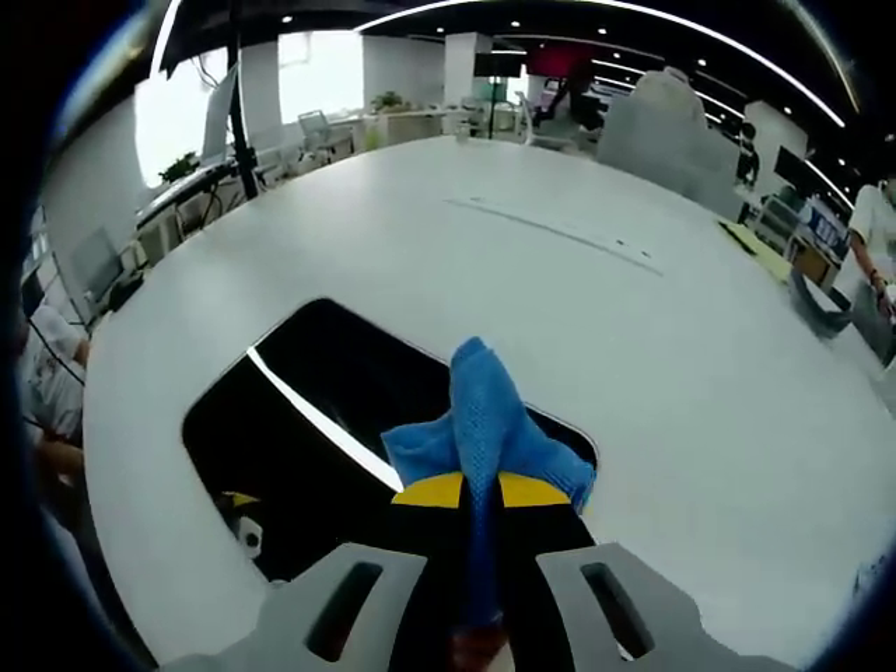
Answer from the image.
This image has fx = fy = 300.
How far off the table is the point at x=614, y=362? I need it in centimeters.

Its height is 0.0 centimeters.

